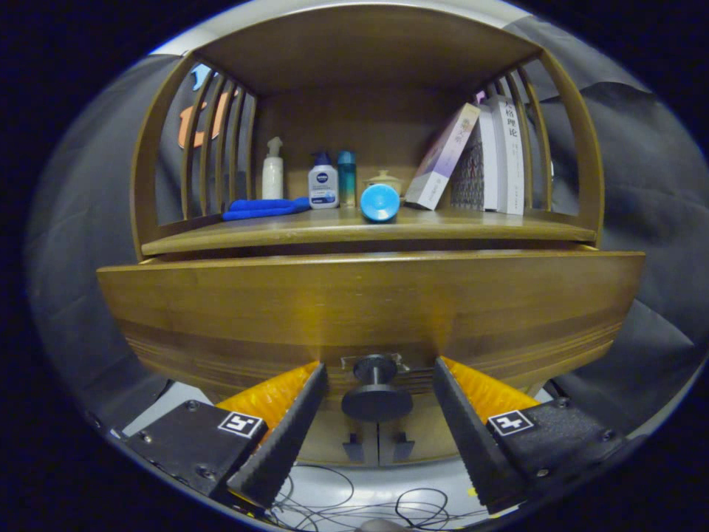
Question: Nearer to camera: the spot at <346, 336>, or the white pump bottle near <272, 171>? Reply in plain English.
Answer: Between the spot at <346, 336> and the white pump bottle near <272, 171>, the one more in the foreground is the spot at <346, 336>.

Question: depth of the white-and-blue bottle near <323, 183> relative to the spot at <444, 153>, how much more
Reply in plain English.
Answer: The difference in camera distance, the white-and-blue bottle near <323, 183> minus the spot at <444, 153>, is 0.14 m.

Question: Give me the depth of the blue cloth near <264, 208>. Reply in plain English.
Answer: From the lens, the blue cloth near <264, 208> is about 0.37 m away.

